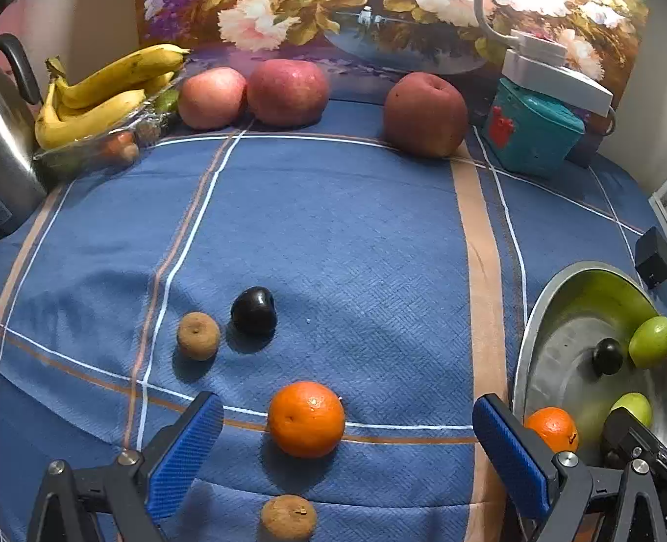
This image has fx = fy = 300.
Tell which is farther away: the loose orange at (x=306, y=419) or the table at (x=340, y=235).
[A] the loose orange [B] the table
B
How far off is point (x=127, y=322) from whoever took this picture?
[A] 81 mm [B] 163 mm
B
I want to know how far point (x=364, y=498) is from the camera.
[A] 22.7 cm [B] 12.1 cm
B
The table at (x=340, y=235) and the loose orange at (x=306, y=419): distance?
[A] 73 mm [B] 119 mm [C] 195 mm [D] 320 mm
B
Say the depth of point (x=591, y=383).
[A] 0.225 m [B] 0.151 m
B
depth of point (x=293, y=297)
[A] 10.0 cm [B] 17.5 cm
B
